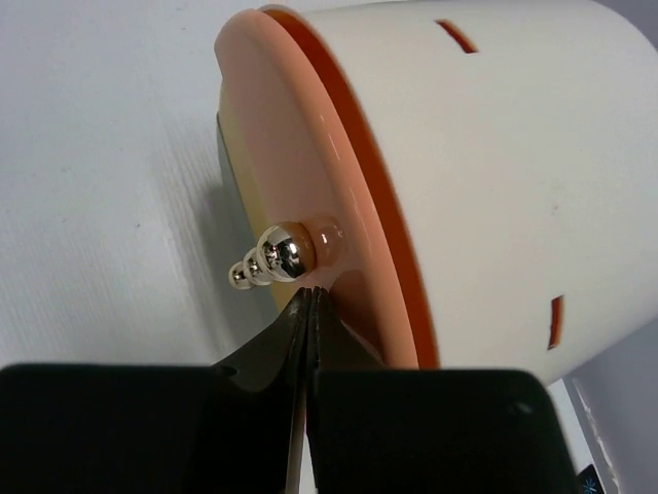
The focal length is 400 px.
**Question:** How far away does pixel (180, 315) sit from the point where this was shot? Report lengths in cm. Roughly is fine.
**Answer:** 33

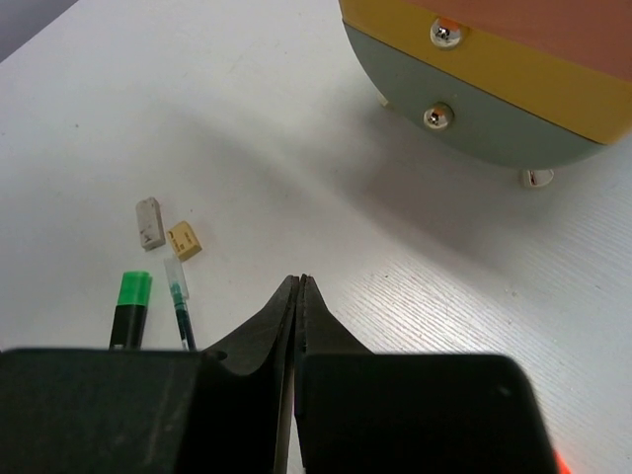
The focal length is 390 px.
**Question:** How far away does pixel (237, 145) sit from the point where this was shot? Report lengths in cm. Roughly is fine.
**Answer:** 42

